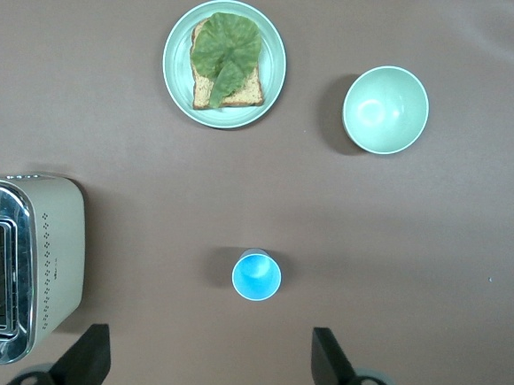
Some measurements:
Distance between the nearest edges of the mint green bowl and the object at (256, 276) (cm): 24 centimeters
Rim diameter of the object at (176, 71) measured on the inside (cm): 19 centimeters
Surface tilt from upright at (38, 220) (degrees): 3 degrees
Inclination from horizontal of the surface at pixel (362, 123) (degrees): 5 degrees
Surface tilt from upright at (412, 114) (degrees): 48 degrees
